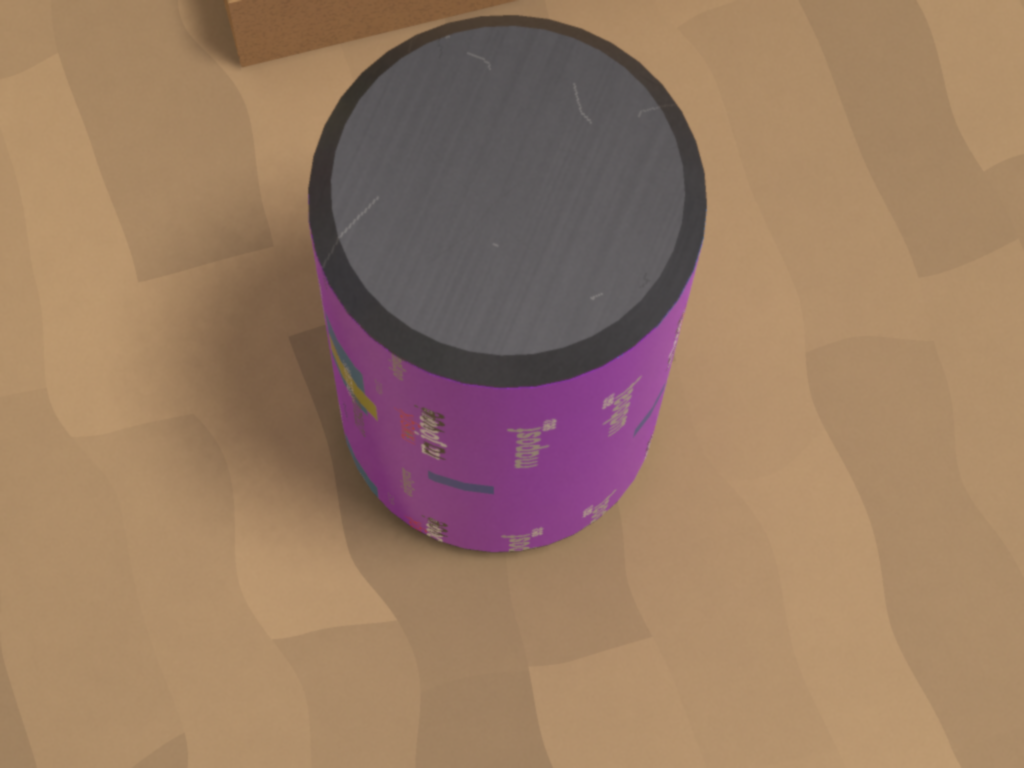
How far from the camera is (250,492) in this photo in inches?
20.29

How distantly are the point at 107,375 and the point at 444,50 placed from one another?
14.3 centimetres

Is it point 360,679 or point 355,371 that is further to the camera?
point 360,679

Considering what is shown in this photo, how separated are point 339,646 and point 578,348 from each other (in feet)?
0.430

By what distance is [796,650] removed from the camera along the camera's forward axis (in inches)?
19.98

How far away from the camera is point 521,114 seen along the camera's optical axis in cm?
41.0

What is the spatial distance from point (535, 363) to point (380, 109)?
0.166ft

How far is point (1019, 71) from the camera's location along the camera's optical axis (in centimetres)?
54.7

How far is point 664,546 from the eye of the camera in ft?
1.685

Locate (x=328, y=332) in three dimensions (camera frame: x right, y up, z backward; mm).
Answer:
(-33, 9, -445)

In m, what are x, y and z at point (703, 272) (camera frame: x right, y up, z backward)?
(0.041, 0.024, -0.532)

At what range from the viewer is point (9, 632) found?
0.506m

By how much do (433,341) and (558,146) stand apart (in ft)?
0.129

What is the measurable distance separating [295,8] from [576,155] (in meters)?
0.136

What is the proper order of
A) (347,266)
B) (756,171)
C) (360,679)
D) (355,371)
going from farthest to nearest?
1. (756,171)
2. (360,679)
3. (355,371)
4. (347,266)

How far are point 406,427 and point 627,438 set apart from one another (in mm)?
47

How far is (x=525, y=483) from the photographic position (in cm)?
45.7

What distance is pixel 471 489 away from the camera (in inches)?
18.20

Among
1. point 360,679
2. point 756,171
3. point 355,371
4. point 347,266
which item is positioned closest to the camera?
point 347,266

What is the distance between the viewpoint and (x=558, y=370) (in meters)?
0.399

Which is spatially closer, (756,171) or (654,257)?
(654,257)

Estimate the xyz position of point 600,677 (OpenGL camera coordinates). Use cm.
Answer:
(1.8, -6.0, -50.5)

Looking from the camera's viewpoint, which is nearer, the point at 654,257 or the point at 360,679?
the point at 654,257
